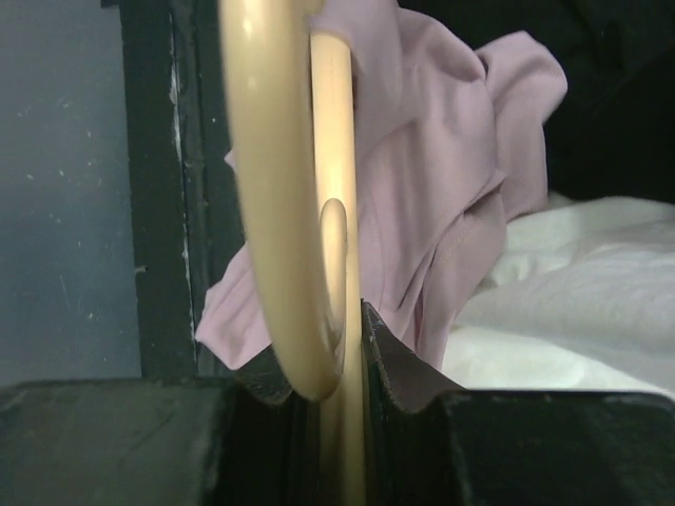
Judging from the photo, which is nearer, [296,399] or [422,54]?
[296,399]

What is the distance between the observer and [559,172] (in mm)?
234

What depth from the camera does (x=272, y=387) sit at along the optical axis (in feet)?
0.241

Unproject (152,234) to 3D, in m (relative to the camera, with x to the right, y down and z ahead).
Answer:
(-0.165, -0.021, 0.351)

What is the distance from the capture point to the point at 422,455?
4.4cm

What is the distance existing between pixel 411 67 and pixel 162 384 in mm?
237

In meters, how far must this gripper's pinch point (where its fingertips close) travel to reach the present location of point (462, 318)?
0.083

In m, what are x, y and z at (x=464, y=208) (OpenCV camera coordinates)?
(0.060, -0.026, 0.209)

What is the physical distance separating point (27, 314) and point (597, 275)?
1.439 ft

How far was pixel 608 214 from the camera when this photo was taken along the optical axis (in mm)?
200

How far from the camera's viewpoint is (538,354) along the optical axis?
0.834ft

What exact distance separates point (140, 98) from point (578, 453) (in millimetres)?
410

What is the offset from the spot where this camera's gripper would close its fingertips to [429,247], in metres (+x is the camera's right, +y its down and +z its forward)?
(0.045, -0.024, 0.066)

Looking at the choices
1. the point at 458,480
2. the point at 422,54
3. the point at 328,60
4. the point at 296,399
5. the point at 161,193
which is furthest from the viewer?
the point at 161,193

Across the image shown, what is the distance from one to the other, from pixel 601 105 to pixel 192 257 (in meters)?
0.306

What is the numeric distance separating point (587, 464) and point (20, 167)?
1.562ft

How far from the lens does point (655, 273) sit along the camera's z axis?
116 millimetres

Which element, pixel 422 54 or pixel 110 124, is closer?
pixel 422 54

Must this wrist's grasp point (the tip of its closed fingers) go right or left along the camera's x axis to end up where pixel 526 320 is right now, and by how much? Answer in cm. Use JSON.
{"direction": "right", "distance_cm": 6.3}

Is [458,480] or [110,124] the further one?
[110,124]

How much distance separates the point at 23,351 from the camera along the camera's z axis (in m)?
0.368

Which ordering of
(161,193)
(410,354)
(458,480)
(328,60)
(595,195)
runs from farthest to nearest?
(161,193) > (595,195) > (328,60) > (410,354) > (458,480)

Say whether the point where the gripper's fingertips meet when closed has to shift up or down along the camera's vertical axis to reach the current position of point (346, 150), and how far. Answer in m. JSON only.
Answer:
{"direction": "up", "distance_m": 0.048}

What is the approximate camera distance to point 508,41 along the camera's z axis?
0.250m

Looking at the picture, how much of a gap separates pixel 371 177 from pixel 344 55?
99mm

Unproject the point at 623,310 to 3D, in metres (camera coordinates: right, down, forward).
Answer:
(0.071, 0.013, 0.105)

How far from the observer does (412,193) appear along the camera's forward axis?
0.218 m
